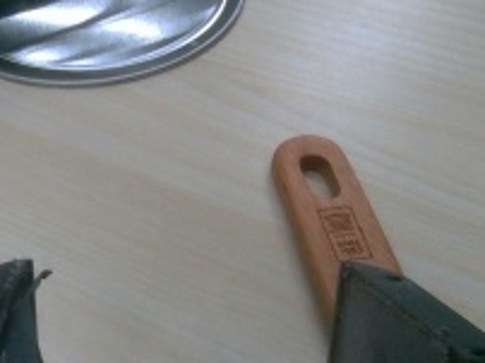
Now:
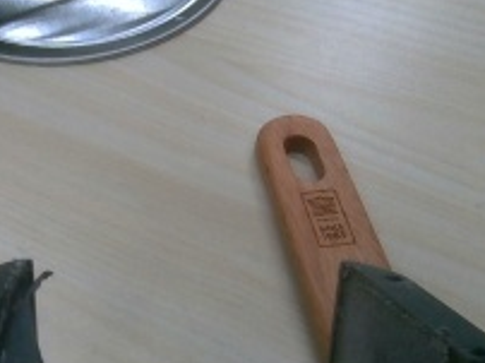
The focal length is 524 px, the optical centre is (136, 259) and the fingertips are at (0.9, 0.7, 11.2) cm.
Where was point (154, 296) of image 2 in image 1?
[177, 309]
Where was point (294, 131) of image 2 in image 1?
[308, 150]
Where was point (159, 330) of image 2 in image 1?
[183, 342]
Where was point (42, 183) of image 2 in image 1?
[66, 201]
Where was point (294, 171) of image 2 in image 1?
[310, 189]
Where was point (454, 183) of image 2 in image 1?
[464, 200]
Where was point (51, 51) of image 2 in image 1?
[71, 74]
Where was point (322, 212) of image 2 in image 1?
[339, 228]
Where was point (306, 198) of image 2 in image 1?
[322, 215]
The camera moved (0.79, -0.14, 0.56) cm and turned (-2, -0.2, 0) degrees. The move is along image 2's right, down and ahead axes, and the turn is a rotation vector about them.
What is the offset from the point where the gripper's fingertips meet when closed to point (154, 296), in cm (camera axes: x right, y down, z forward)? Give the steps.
Match in image 1: (177, 309)
Lens distortion: small
With the camera's turn undone = (177, 309) rotated by (2, 0.2, 0) degrees = (179, 291)
Parallax in x = 179 - 154 = 25 px
Pixels from centre = 179 - 136 = 43 px
Depth = (focal length × move right - pixels from centre × move ahead) / parallax = (524 × 0.79 - 43 × 0.56) / 25 = (413.96 - 24.08) / 25 = 389.88 / 25 = 15.6 cm
Right of the camera = (x - centre x) × depth / focal length = (154 - 136) × 15.6 / 524 = 0.5 cm
Down from the camera = (y - centre y) × depth / focal length = (296 - 259) × 15.6 / 524 = 1.1 cm
Offset = (right, down, depth) - fingertips = (0.5, 1.1, 15.6) - (0.9, 0.7, 11.2) = (-0.4, 0.4, 4.4) cm
Would the fingertips close on that exact spot? no
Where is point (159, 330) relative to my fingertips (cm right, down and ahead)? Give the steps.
Match in image 1: (183, 342)
Lens distortion: small
With the camera's turn undone = (183, 342) rotated by (2, 0.2, 0) degrees = (185, 323)
Parallax in x = 185 - 159 = 26 px
Pixels from centre = 185 - 136 = 49 px
Depth = (focal length × move right - pixels from centre × move ahead) / parallax = (524 × 0.79 - 49 × 0.56) / 26 = (413.96 - 27.44) / 26 = 386.52 / 26 = 14.9 cm
Right of the camera = (x - centre x) × depth / focal length = (159 - 136) × 14.9 / 524 = 0.7 cm
Down from the camera = (y - centre y) × depth / focal length = (330 - 259) × 14.9 / 524 = 2.0 cm
Offset = (right, down, depth) - fingertips = (0.7, 2.0, 14.9) - (0.9, 0.7, 11.2) = (-0.2, 1.3, 3.7) cm
Would the fingertips close on that exact spot? no
